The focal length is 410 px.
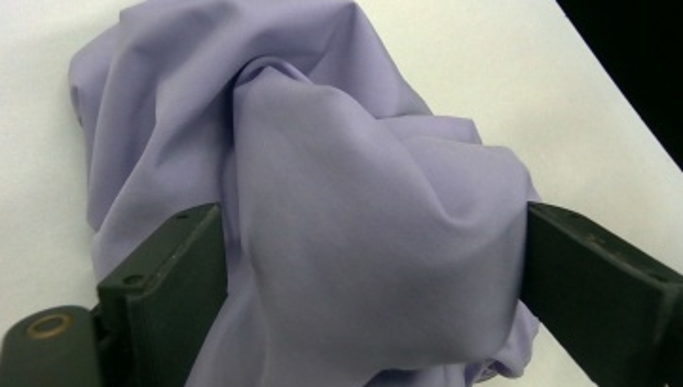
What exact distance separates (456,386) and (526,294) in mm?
29

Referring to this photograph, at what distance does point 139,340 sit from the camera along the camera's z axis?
0.204 feet

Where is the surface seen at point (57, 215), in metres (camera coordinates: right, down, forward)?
(-0.099, 0.008, 0.143)

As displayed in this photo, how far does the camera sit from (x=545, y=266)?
0.084 metres

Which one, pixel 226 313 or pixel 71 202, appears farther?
pixel 71 202

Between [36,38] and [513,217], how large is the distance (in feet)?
0.609

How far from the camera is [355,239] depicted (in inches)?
2.76

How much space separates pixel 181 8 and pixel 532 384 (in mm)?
231

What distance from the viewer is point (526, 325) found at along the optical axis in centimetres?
14.8

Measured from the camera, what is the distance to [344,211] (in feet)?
0.234

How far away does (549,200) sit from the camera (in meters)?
0.278

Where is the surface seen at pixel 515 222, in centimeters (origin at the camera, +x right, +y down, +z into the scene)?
(3.5, 0.6, 8.3)

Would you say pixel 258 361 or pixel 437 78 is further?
pixel 437 78

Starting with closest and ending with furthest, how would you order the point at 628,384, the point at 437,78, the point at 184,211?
the point at 628,384 → the point at 184,211 → the point at 437,78

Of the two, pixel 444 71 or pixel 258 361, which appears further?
pixel 444 71

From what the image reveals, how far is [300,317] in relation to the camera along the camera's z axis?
77 millimetres

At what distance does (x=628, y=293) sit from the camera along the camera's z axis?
67 millimetres

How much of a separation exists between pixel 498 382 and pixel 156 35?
0.211m

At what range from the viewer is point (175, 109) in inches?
3.62

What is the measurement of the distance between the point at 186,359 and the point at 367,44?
0.088m

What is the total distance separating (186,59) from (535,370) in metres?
0.224

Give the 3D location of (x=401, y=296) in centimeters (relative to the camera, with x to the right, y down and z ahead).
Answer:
(1.0, 1.7, 6.9)

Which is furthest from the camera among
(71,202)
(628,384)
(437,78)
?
(437,78)
